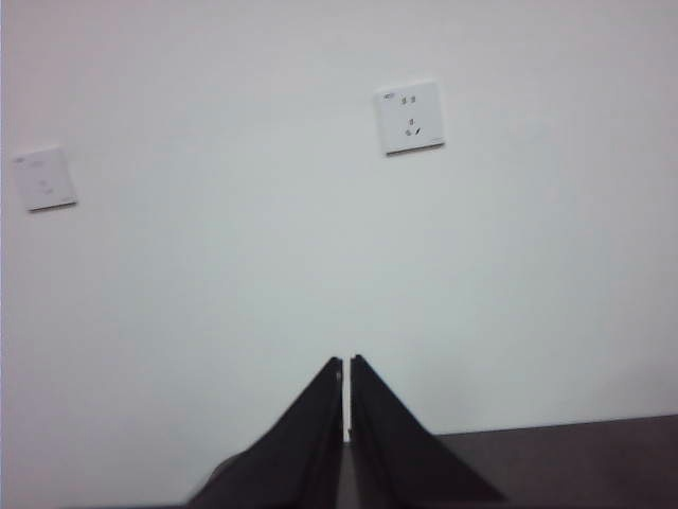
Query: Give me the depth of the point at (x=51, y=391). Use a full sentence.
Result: In camera coordinates, the point at (x=51, y=391) has a depth of 0.851 meters.
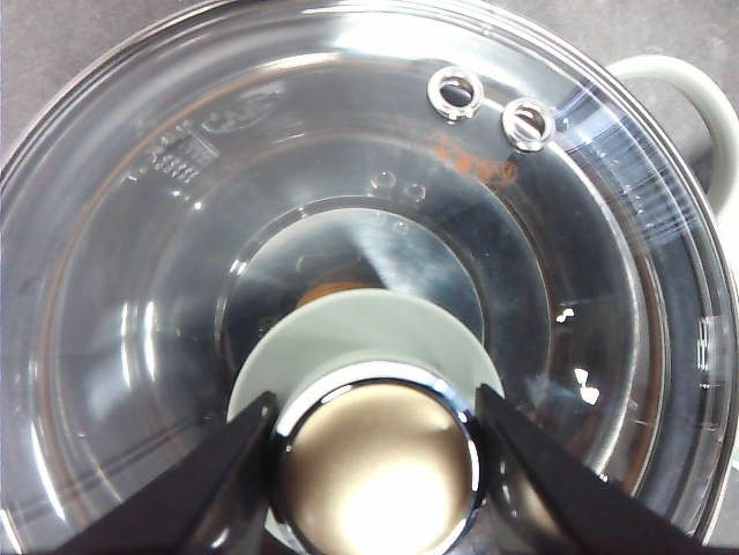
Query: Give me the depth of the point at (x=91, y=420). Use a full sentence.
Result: In camera coordinates, the point at (x=91, y=420) has a depth of 0.189 meters.
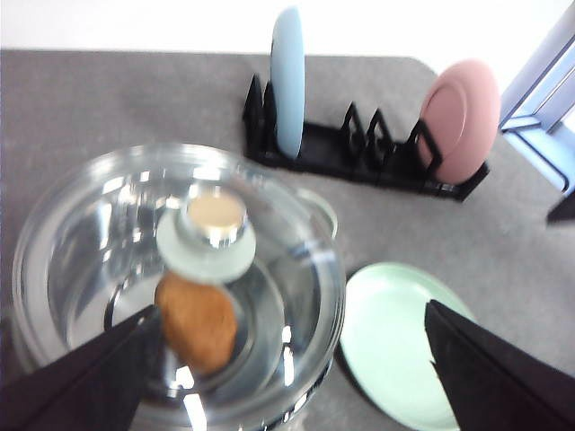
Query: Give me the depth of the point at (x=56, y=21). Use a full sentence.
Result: In camera coordinates, the point at (x=56, y=21) has a depth of 0.616 meters.
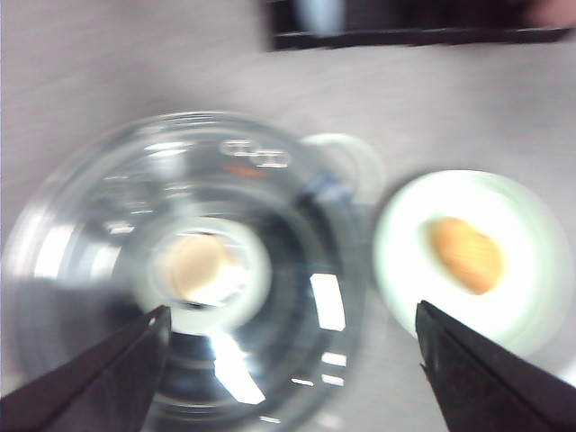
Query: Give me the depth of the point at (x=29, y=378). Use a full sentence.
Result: In camera coordinates, the point at (x=29, y=378) has a depth of 0.249 meters.
